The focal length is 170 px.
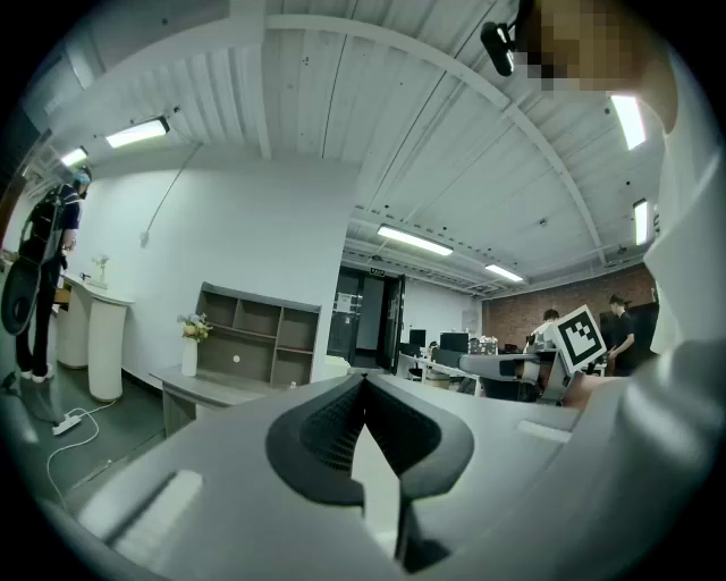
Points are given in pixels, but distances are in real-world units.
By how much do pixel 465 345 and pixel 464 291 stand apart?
2652mm

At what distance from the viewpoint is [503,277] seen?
3.507m

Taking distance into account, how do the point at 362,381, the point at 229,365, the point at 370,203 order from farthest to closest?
the point at 370,203 → the point at 229,365 → the point at 362,381

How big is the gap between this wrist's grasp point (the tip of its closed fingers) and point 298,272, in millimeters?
1239

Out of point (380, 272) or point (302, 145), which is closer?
point (302, 145)

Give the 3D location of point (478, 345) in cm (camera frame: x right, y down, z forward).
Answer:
(162.0, 76.7, 204.2)

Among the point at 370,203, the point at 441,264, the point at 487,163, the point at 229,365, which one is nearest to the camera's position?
the point at 229,365

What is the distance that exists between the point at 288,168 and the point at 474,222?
2.489 metres

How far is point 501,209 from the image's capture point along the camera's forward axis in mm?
1735

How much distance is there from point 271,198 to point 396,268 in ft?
10.133

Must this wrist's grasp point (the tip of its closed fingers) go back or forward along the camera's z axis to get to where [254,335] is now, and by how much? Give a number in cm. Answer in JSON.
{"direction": "forward", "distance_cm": 94.7}

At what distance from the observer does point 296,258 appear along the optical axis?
4.117ft

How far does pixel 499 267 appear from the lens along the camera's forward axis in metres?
2.519

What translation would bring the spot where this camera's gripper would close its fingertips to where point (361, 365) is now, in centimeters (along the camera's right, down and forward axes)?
(-0.4, 172.4, 370.4)

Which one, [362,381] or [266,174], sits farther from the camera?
[266,174]

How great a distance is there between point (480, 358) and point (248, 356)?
4.327 ft

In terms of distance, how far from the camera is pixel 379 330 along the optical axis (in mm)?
4117

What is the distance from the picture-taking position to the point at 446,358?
7.689ft

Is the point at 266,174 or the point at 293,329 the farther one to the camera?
the point at 266,174

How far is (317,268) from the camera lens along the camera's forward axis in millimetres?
1286

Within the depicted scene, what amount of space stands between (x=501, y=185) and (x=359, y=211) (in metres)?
1.827

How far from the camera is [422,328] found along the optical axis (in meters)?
3.999

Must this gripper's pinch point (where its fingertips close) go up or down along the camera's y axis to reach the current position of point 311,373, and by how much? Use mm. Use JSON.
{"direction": "down", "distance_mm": 494}

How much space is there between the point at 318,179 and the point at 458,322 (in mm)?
4632

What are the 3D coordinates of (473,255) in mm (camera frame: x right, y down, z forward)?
(2094, -642, 2824)

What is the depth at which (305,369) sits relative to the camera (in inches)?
44.15

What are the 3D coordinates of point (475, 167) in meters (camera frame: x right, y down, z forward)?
(1.161, -1.246, 1.317)
